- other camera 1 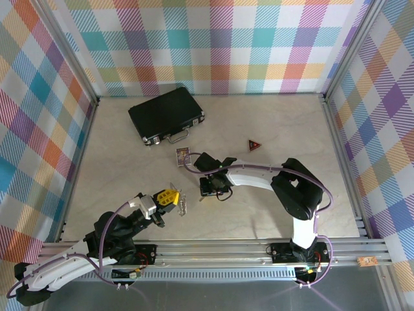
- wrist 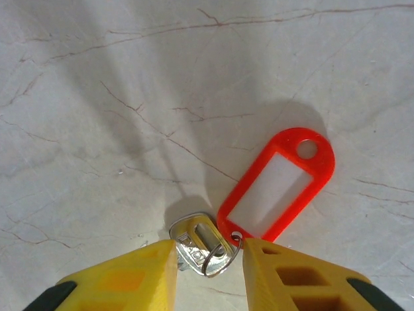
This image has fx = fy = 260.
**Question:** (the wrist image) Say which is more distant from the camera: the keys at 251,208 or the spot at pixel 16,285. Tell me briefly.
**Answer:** The spot at pixel 16,285 sits farther back.

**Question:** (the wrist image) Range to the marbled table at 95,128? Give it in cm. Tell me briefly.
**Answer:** Depth: 9.8 centimetres.

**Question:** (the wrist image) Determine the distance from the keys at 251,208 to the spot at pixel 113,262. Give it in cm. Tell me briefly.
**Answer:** Around 4.7 centimetres, point to point.

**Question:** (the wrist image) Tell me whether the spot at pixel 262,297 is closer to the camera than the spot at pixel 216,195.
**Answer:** yes

